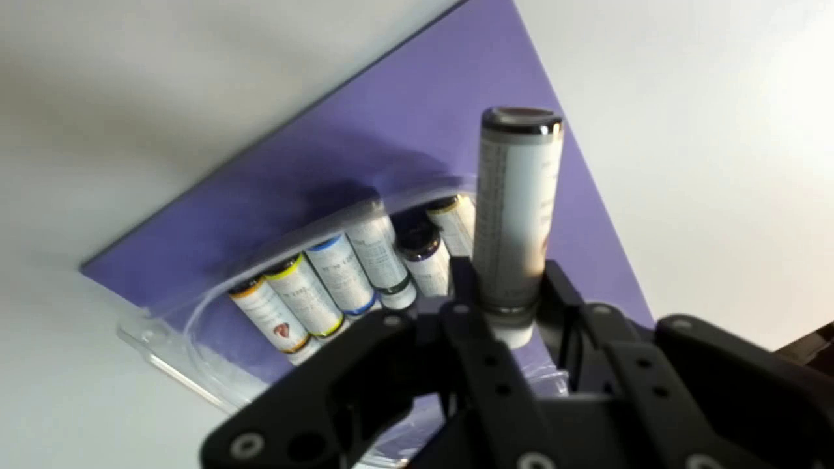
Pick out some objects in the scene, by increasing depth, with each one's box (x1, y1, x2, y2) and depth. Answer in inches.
purple square board: [81, 0, 653, 381]; 9.3 in
clear plastic container: [118, 178, 567, 467]; 12.2 in

